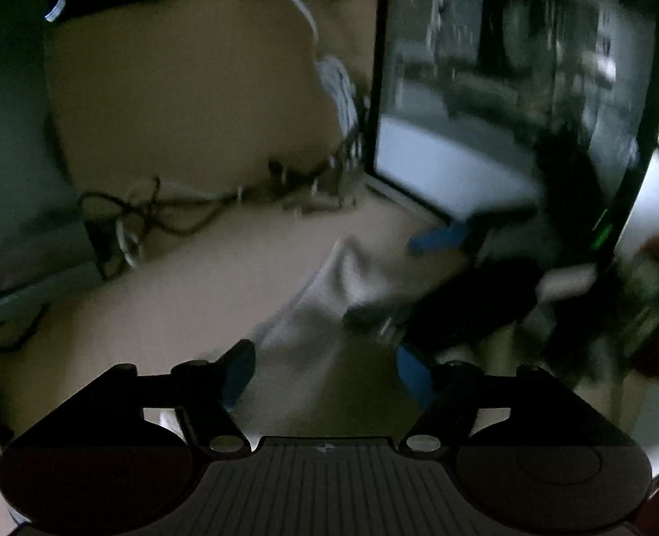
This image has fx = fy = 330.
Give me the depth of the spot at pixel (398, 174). Approx. 45.2 cm.
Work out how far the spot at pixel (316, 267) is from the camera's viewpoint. Approx. 36.7 cm.
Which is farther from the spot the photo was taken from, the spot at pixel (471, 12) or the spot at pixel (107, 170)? The spot at pixel (107, 170).
